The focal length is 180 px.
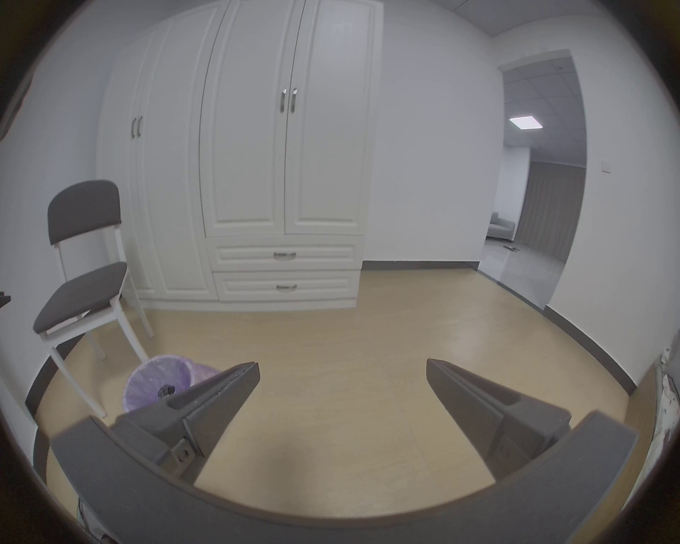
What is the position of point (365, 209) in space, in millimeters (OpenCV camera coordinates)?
(125, -304, 857)

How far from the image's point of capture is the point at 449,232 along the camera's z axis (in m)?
1.64

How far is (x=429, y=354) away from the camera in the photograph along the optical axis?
2.546 feet

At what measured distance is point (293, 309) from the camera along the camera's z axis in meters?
1.04

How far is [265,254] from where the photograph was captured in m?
0.86

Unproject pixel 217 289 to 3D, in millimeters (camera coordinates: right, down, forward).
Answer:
(-670, 93, 890)

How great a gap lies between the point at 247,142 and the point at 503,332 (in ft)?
5.74

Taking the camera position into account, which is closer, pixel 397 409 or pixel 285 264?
pixel 397 409

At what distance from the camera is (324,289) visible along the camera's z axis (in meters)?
1.01

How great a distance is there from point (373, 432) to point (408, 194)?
1.57 metres

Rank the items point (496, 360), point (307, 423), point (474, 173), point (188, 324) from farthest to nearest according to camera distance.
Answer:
point (474, 173) > point (188, 324) > point (496, 360) > point (307, 423)

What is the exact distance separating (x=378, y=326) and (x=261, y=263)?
0.70 m

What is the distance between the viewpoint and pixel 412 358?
0.77 metres

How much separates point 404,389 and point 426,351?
26.0 cm

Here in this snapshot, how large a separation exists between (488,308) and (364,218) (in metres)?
1.17

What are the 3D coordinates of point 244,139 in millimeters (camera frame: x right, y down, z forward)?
(-407, -568, 625)

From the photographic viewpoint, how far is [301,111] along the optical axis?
2.023 feet

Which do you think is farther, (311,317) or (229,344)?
(311,317)

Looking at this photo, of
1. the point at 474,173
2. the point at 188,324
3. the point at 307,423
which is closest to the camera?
the point at 307,423

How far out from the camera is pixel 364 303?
46.15 inches

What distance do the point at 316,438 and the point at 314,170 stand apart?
1010 millimetres

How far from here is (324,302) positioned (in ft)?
3.45

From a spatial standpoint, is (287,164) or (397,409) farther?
(287,164)
